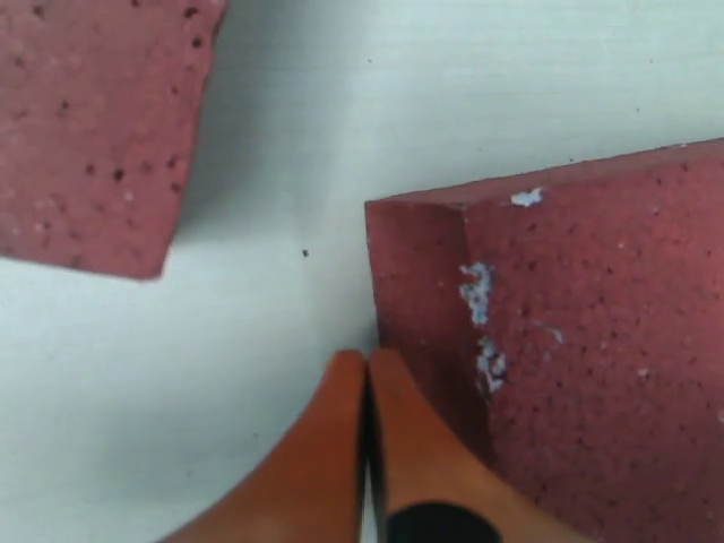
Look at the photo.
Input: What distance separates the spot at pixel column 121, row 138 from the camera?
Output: About 3 inches.
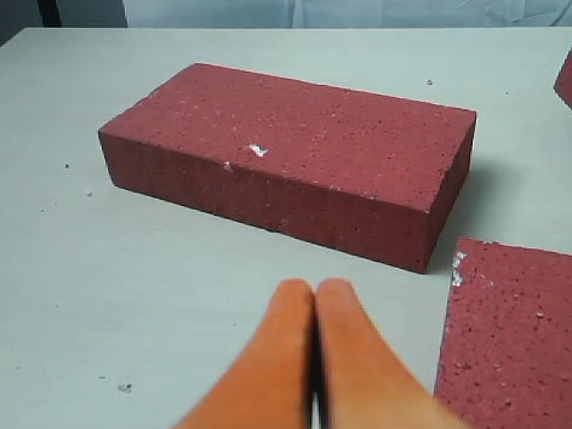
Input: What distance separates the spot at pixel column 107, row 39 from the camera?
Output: About 27 inches.
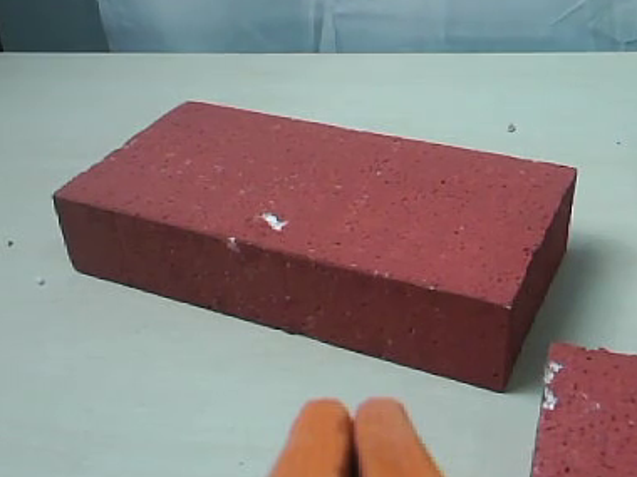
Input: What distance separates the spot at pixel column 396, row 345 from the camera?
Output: About 14 inches.
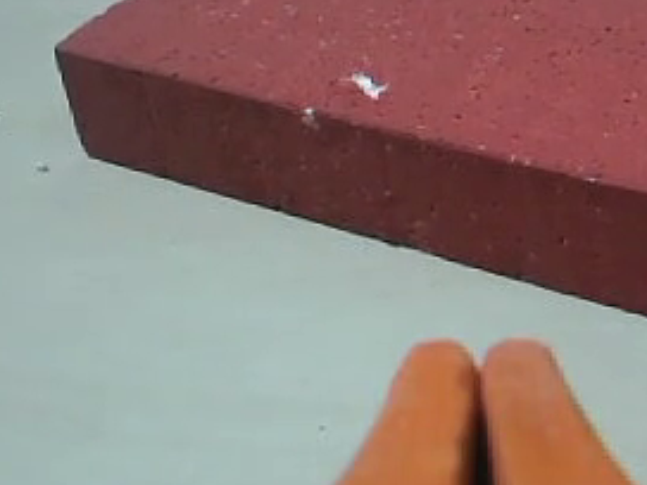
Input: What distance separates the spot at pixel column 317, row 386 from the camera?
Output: About 14 inches.
